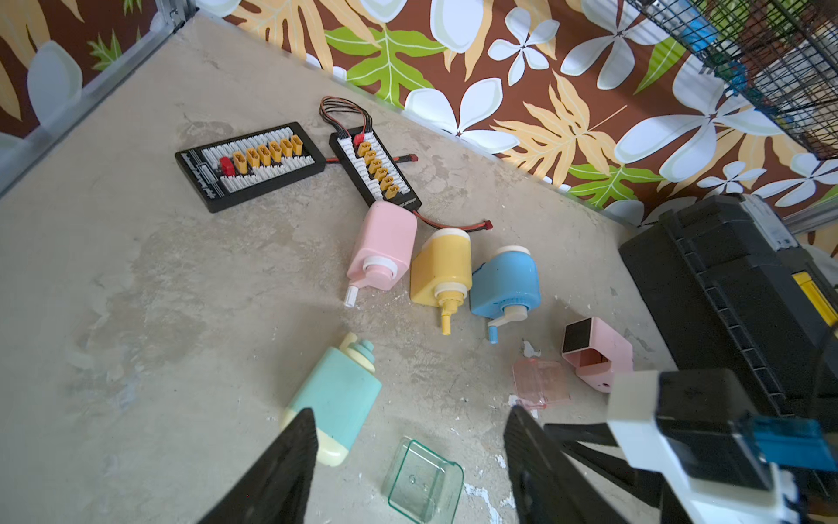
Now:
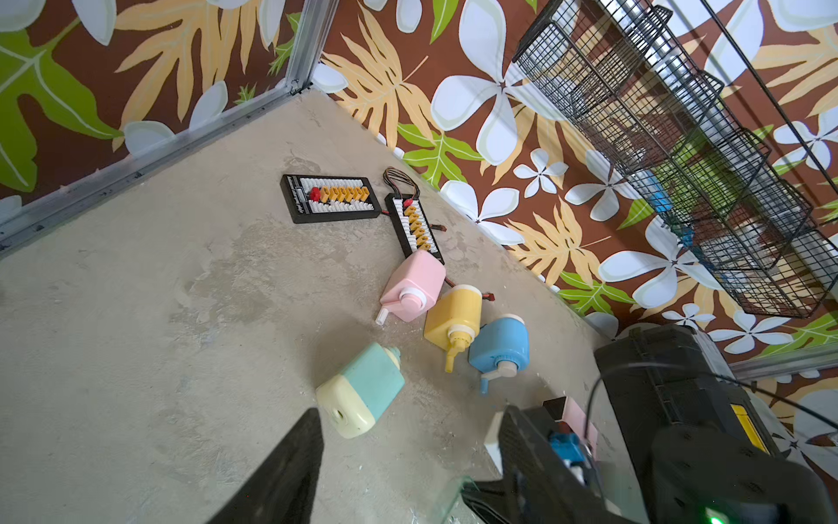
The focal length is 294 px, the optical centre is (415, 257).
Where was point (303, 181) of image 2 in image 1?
[206, 154]
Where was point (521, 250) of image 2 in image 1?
[517, 154]
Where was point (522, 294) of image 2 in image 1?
[526, 207]
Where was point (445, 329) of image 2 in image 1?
[431, 290]
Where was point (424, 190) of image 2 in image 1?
[380, 115]
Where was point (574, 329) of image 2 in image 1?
[593, 229]
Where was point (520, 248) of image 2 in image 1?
[515, 152]
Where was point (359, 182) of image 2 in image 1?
[287, 131]
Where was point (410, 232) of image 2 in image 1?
[369, 177]
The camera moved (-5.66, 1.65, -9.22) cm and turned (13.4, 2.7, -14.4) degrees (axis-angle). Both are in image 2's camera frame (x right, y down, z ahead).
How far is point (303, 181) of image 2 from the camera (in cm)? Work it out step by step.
Same point in image 1: (206, 154)
Lens distortion: small
Corrected for the turn = (206, 154) rotated by (-13.4, -2.7, 14.4) degrees = (223, 176)
Parallax in x = 223 - 303 = -80 px
Pixels from centre = 223 - 415 = -192 px
Depth = (focal length * move right - pixels from centre * move ahead) / parallax = (294 * (-5.66) - (-192) * (-9.22)) / (-80) = (-1664.04 - 1770.24) / (-80) = -3434.28 / (-80) = 42.9 cm
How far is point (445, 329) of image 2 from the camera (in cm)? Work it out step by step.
Same point in image 1: (431, 290)
Lens distortion: small
Corrected for the turn = (431, 290) rotated by (-13.4, -2.7, 14.4) degrees = (400, 363)
Parallax in x = 400 - 445 = -45 px
Pixels from centre = 400 - 415 = -15 px
Depth = (focal length * move right - pixels from centre * move ahead) / parallax = (294 * (-5.66) - (-15) * (-9.22)) / (-45) = (-1664.04 - 138.3) / (-45) = -1802.34 / (-45) = 40.1 cm
